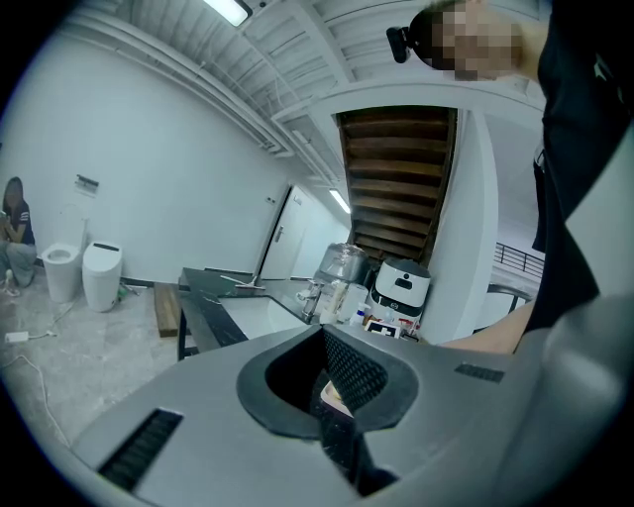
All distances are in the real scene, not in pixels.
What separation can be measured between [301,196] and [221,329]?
3132 mm

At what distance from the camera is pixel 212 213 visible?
1.876 meters

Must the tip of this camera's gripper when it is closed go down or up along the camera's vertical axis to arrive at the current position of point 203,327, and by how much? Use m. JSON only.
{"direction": "down", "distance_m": 0.174}

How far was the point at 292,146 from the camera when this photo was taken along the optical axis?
2.094 meters

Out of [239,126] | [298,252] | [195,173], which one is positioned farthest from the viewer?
[298,252]

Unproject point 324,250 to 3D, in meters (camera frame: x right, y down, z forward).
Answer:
(0.182, -0.083, 4.453)

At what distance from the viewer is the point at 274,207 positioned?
276.6 centimetres

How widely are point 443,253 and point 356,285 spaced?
108.5 centimetres

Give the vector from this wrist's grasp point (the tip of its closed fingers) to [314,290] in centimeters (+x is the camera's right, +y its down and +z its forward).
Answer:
(-2.6, 12.9, 59.5)

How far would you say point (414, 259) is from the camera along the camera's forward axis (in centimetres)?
227.9

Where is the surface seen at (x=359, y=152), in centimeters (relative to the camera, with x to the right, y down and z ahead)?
(52.4, -128.7, 168.2)

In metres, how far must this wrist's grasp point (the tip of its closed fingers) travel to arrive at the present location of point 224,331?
0.403

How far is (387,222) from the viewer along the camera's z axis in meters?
2.152

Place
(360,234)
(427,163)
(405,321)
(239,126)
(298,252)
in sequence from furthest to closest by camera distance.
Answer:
1. (298,252)
2. (360,234)
3. (239,126)
4. (427,163)
5. (405,321)

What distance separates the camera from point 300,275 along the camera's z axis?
3.895 meters

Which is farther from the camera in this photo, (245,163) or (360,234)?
(360,234)

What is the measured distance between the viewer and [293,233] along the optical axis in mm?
3253

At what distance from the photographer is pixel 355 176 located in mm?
1998

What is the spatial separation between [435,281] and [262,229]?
2.782 metres

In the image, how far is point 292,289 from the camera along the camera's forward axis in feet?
9.602

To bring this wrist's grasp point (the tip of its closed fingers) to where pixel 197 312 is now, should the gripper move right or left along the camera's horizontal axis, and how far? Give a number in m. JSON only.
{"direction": "left", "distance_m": 0.412}

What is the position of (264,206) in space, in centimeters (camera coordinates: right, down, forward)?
(-97.4, -84.9, 258.2)

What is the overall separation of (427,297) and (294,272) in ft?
9.419

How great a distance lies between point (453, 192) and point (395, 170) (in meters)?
0.798

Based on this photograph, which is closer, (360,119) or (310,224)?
(360,119)

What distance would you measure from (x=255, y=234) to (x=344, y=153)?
6.424 feet

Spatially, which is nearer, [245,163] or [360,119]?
[360,119]
